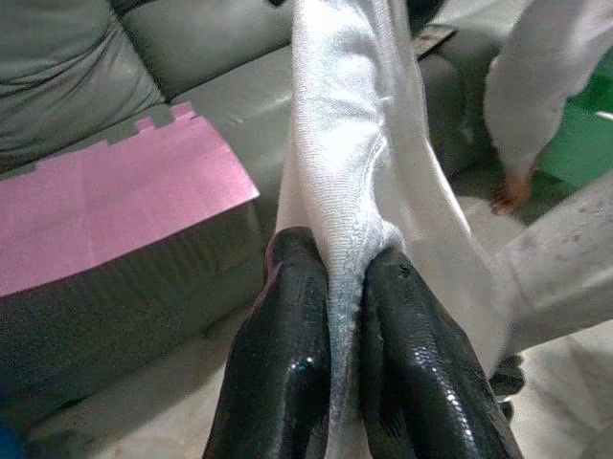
How far back from the lens is the point at 328,148? Tell me briefly. -> Estimated at 86mm.
How far back from the lens is the point at 383,353? Tell me briefly. -> Estimated at 62mm.
How far back from the lens is the point at 38,26? Tell me briefly. -> Estimated at 836mm.
How far back from the lens is the point at 332,73? Tell me briefly. -> Estimated at 102mm.
How far back from the lens is the point at 354,217? Tell me briefly. -> Estimated at 76mm.
